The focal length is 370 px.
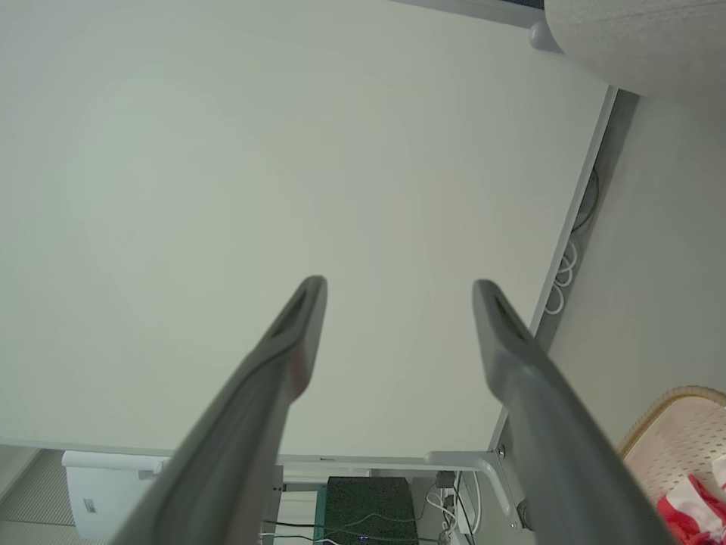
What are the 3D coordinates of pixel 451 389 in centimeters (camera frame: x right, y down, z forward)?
(20.5, 27.3, 84.8)

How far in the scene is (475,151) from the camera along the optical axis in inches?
24.53

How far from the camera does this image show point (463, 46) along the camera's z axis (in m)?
0.56

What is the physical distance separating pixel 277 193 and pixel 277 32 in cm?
24.0

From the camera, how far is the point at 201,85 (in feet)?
1.90

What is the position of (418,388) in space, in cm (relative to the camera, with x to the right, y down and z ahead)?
(12.7, 26.7, 84.3)

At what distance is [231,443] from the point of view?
0.211 ft

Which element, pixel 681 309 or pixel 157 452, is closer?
pixel 681 309

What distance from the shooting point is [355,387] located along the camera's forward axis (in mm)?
837

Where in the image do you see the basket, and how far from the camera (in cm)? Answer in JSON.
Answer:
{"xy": [677, 443], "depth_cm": 38.7}

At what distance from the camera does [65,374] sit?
80.2 cm

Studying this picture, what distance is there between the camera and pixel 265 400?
0.07m

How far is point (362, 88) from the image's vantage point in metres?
0.58

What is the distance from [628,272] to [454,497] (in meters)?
1.07

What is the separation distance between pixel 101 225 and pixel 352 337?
48.7cm

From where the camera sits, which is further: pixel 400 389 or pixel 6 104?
pixel 400 389

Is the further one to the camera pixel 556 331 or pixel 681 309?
pixel 556 331

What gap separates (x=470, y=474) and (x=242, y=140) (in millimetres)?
1248
